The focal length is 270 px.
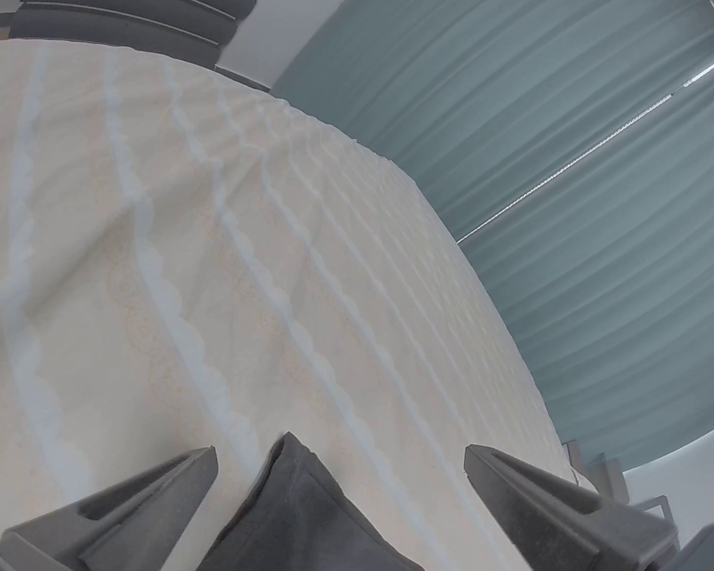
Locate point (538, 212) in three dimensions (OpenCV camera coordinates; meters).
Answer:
(0.850, -0.358, 1.132)

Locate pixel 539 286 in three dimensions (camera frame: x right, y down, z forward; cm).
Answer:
(88.8, -1.5, 118.0)

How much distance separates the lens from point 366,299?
280 mm

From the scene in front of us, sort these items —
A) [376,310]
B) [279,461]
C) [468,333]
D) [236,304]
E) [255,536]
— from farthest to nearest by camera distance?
[468,333] > [376,310] > [236,304] > [279,461] > [255,536]

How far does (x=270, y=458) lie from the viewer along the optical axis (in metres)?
0.118

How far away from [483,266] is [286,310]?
1.316m

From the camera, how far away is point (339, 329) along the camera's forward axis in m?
0.219

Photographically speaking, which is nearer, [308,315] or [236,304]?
[236,304]

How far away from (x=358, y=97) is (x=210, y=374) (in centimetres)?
177.3

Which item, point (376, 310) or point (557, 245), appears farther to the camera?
point (557, 245)

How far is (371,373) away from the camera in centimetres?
22.0

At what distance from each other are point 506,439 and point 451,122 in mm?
1408

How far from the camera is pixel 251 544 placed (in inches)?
3.17

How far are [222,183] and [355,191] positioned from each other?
276 mm

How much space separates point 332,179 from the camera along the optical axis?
15.88 inches

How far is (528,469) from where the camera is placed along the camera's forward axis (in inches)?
2.37

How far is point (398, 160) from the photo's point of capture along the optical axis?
4.656 ft

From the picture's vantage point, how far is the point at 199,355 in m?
0.122

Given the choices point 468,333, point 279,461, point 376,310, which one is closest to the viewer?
point 279,461

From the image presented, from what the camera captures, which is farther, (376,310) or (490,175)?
(490,175)

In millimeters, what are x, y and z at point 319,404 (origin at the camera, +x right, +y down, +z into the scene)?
(-24, 77, 162)

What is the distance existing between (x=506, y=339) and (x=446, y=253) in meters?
0.388

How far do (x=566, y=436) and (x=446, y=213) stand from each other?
1422 mm
